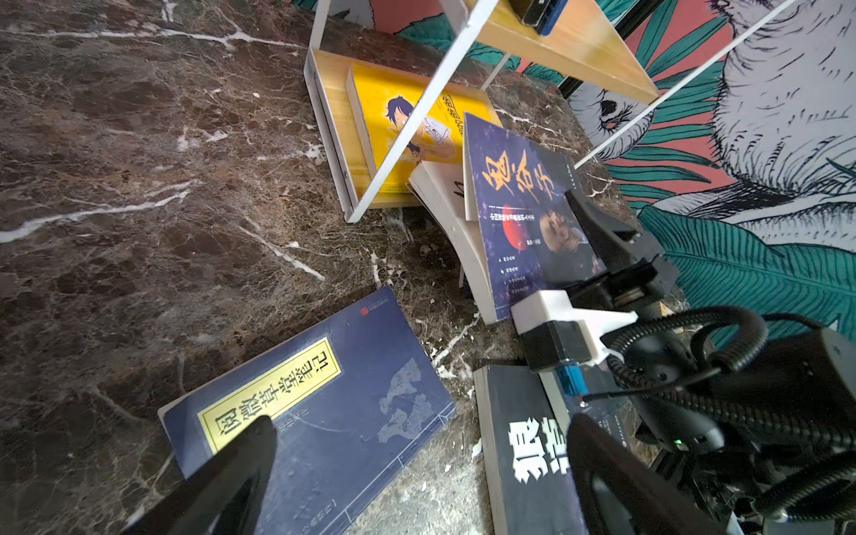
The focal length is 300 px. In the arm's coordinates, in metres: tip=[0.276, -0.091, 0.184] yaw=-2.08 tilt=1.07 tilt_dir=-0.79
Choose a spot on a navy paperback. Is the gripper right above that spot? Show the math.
Navy paperback: at (333, 416)
Where the gripper would land: (315, 442)
Error right in the image ~ 0.011 m
Error up in the image ~ 0.017 m
Image right, in the arm's axes = (cos(yaw), sin(yaw)) = (cos(-2.08), sin(-2.08)) = (-0.487, -0.873)
Image up, in the arm's axes = (-sin(yaw), cos(yaw)) = (0.873, -0.487)
Move = error right * image right + error up * image up = 0.011 * (-0.487, -0.873) + 0.017 * (0.873, -0.487) = (0.009, -0.018) m
Goal = tip + move = (0.276, -0.091) + (0.009, -0.018) = (0.285, -0.109) m
Distance to move = sqrt(0.009**2 + (-0.018)**2) = 0.02012 m
Lined up (within 0.02 m)? 0.02012 >= 0.02, so no
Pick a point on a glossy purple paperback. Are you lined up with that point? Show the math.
Glossy purple paperback: at (524, 208)
Where the gripper would land: (315, 442)
Error right in the image ~ 0.134 m
Error up in the image ~ 0.170 m
Image right, in the arm's axes = (cos(yaw), sin(yaw)) = (cos(-2.08), sin(-2.08)) = (-0.487, -0.873)
Image up, in the arm's axes = (-sin(yaw), cos(yaw)) = (0.873, -0.487)
Move = error right * image right + error up * image up = 0.134 * (-0.487, -0.873) + 0.170 * (0.873, -0.487) = (0.083, -0.200) m
Goal = tip + move = (0.276, -0.091) + (0.083, -0.200) = (0.359, -0.291) m
Distance to move = sqrt(0.083**2 + (-0.200)**2) = 0.217 m
Lined up (within 0.02 m)? 0.217 >= 0.02, so no
